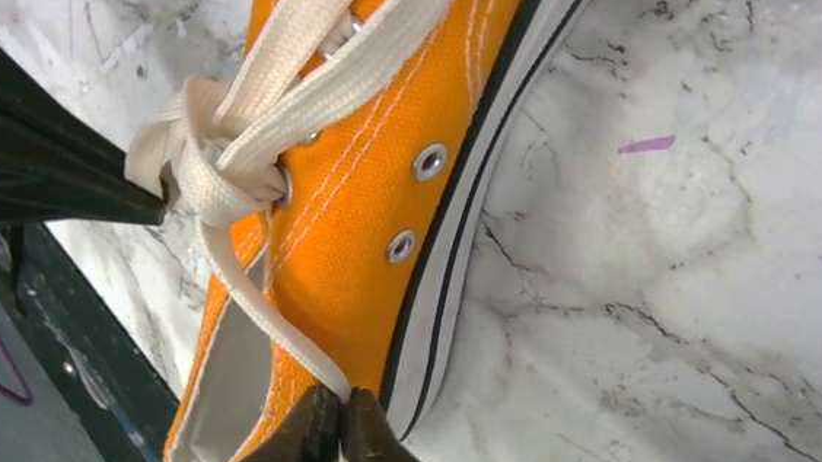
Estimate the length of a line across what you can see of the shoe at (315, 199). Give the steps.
Real size ≈ 9.6 cm
Edge pixels: (142, 130), (467, 260)
Size in pixels = sqrt((467 - 142)^2 + (260 - 130)^2) = 350 px
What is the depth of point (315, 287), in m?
0.136
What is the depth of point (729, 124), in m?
0.124
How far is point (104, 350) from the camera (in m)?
0.390
